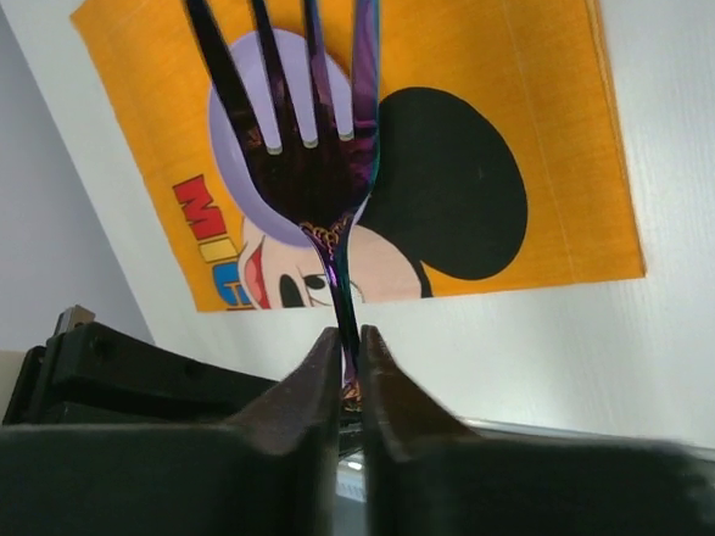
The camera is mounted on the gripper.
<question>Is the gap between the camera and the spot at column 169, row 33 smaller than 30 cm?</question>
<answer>Nope</answer>
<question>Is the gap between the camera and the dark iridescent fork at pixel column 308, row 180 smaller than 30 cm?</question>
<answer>Yep</answer>
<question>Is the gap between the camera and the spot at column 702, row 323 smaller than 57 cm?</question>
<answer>Yep</answer>
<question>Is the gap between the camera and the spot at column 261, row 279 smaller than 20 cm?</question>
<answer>Nope</answer>
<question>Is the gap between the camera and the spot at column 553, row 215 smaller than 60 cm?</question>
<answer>Yep</answer>
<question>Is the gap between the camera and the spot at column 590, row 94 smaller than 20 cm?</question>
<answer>Nope</answer>
